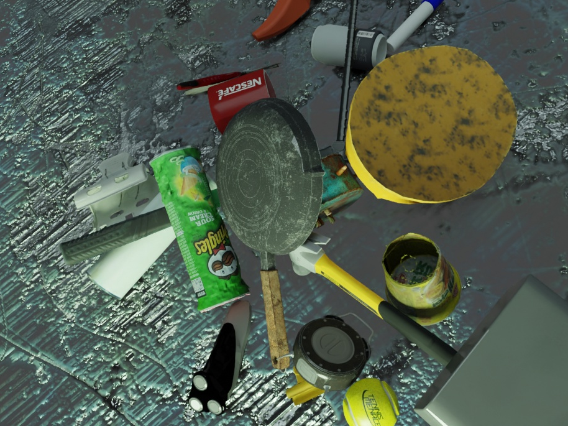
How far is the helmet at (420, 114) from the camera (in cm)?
78.5
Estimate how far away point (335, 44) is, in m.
0.911
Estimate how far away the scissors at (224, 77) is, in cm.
97.4
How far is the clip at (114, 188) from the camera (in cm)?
92.9
